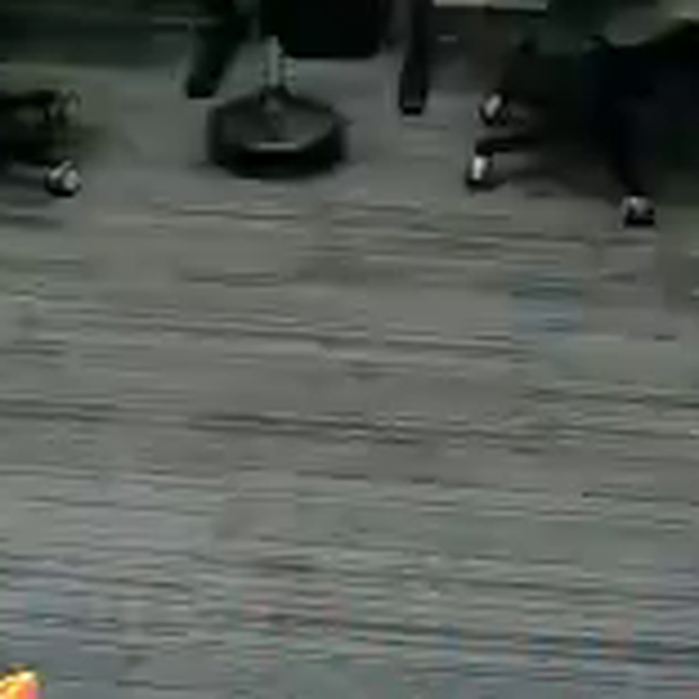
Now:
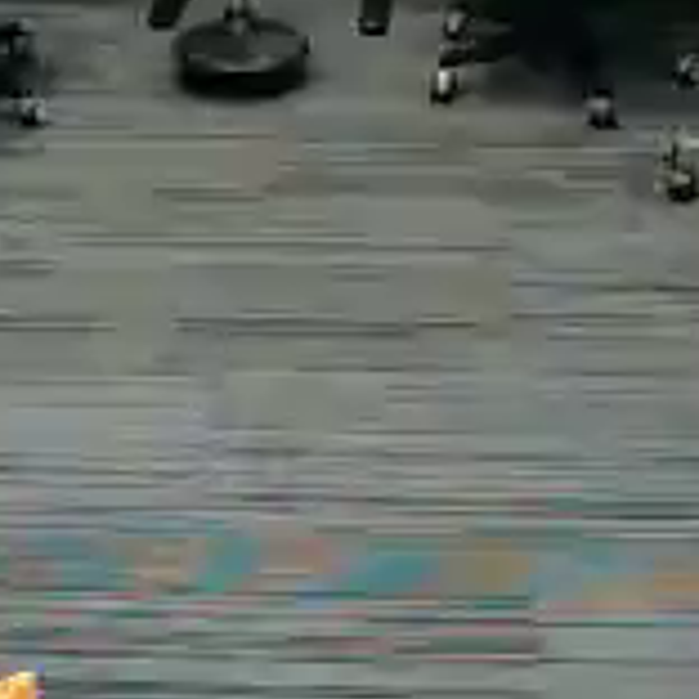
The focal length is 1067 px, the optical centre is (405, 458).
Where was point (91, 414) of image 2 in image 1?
[95, 513]
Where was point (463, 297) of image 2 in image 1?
[487, 404]
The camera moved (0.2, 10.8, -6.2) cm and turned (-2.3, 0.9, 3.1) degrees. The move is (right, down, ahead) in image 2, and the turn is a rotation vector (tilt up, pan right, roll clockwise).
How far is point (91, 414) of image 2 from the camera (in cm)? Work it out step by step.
In image 1: (95, 513)
Lens distortion: small
With the camera's turn undone = (95, 513) rotated by (2.3, -0.9, -3.1) degrees = (80, 487)
Disparity in y = 487 - 414 = 73 px
Pixels from centre = 487 - 458 = 29 px
Depth = (focal length * move down - pixels from centre * move ahead) / disparity = (1067 * 10.8 - 29 * (-6.2)) / 73 = (11523.6 - (-179.8)) / 73 = 11703.4 / 73 = 160.3 cm
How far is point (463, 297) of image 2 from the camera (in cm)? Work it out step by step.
In image 1: (487, 404)
Lens distortion: small
With the camera's turn undone = (487, 404) rotated by (2.3, -0.9, -3.1) degrees = (466, 357)
Disparity in y = 357 - 297 = 60 px
Pixels from centre = 357 - 458 = -101 px
Depth = (focal length * move down - pixels from centre * move ahead) / disparity = (1067 * 10.8 - (-101) * (-6.2)) / 60 = (11523.6 - 626.2) / 60 = 10897.4 / 60 = 181.6 cm
